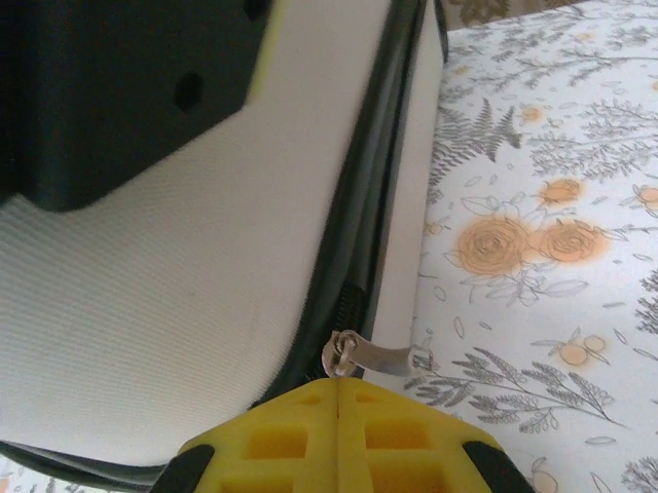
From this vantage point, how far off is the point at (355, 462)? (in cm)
6

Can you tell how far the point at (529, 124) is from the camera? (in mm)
292

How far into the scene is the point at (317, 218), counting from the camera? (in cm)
14

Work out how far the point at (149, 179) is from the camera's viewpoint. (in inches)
3

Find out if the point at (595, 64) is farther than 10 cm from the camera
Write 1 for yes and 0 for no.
1

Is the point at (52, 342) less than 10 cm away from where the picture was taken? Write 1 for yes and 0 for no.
1

